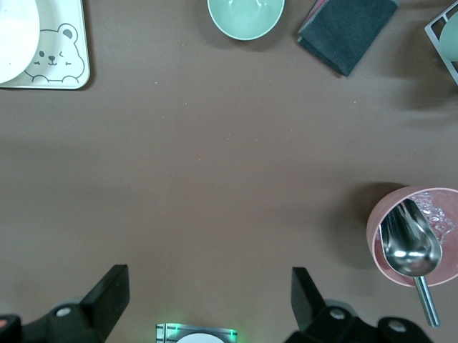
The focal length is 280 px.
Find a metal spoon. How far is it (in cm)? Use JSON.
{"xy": [412, 249], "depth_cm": 51.8}
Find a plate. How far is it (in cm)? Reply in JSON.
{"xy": [19, 19], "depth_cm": 48.5}
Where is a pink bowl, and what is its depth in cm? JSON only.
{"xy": [446, 196], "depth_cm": 51.4}
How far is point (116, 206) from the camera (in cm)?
58.5
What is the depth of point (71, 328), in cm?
9.6
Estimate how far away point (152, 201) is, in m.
0.581
